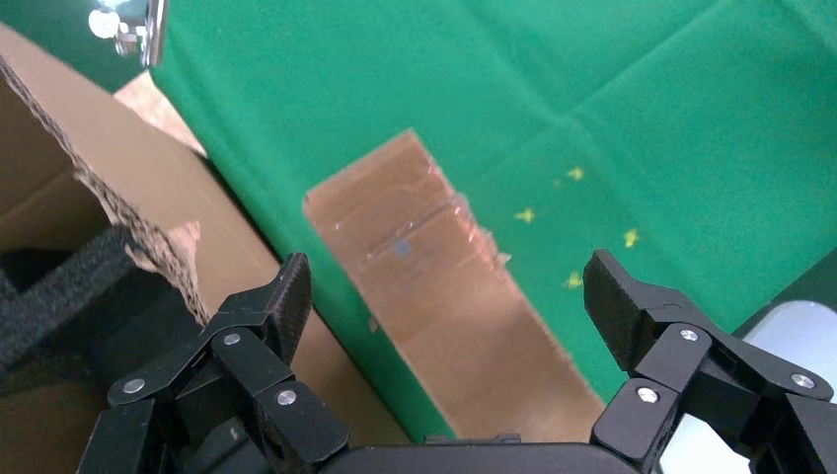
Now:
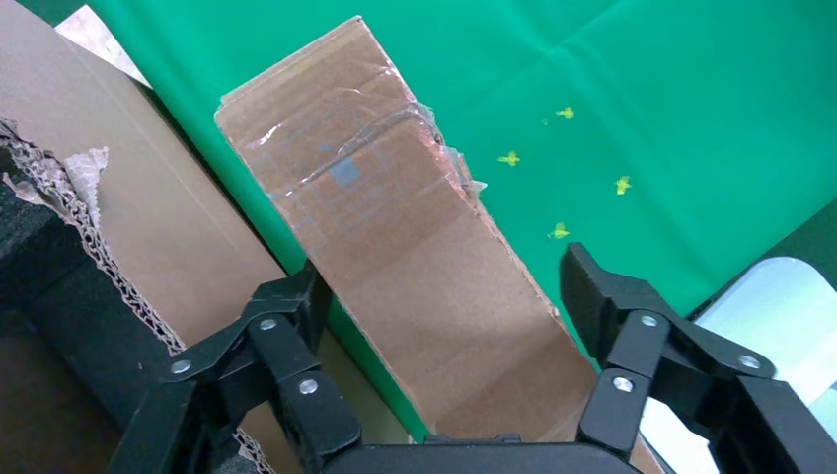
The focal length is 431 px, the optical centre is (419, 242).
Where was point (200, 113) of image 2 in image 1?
[251, 179]
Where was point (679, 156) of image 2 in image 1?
[683, 210]
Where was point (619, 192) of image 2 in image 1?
[628, 244]
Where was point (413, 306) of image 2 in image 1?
[454, 352]
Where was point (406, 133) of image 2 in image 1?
[447, 219]
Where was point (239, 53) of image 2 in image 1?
[286, 128]
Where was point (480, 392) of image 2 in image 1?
[509, 423]
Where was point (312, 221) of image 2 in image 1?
[375, 285]
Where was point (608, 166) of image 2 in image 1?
[617, 220]
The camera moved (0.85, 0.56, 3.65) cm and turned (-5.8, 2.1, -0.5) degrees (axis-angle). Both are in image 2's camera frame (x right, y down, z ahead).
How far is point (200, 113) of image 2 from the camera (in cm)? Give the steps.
In image 1: (251, 179)
Lens distortion: small
Without the rotation = (251, 179) rotated by (5.8, -2.1, 0.5) degrees = (230, 131)
Disparity in x = 230 - 200 = 30 px
Pixels from centre = 230 - 419 = -189 px
Depth = (focal length * move right - pixels from centre * move ahead) / disparity = (431 * 0.85 - (-189) * 3.65) / 30 = (366.35 - (-689.85)) / 30 = 1056.2 / 30 = 35.2 cm
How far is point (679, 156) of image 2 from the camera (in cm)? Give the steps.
In image 1: (683, 210)
Lens distortion: small
Without the rotation = (683, 210) rotated by (5.8, -2.1, 0.5) degrees = (665, 169)
Disparity in x = 665 - 679 = -14 px
Pixels from centre = 665 - 419 = 246 px
Depth = (focal length * move right - pixels from centre * move ahead) / disparity = (431 * 0.85 - 246 * 3.65) / (-14) = (366.35 - 897.9) / (-14) = -531.55 / (-14) = 38.0 cm
